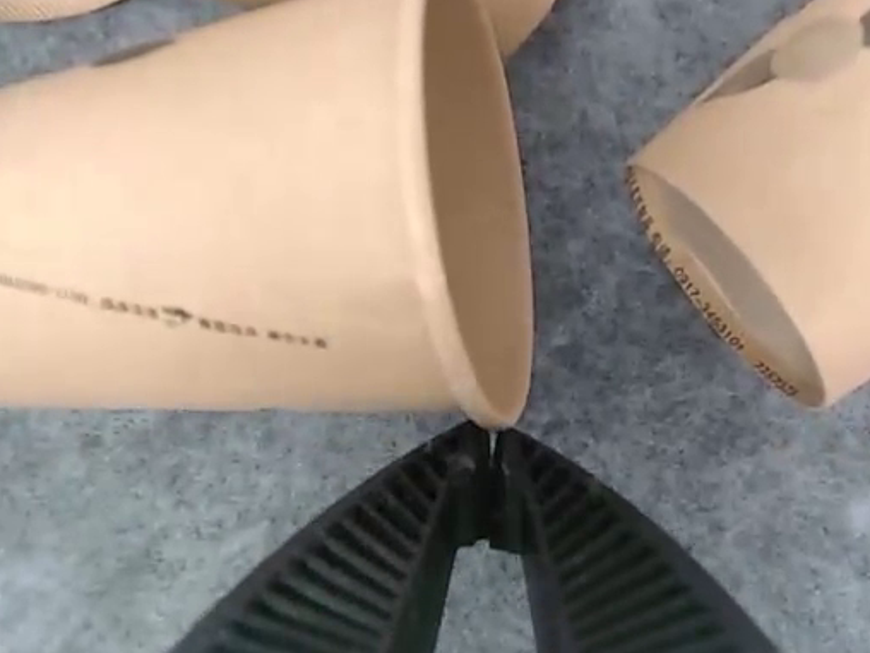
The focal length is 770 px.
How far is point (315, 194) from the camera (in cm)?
8.7
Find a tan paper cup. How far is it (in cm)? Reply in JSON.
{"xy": [262, 211], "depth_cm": 8.9}
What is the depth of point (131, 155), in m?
0.092
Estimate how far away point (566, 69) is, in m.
0.173
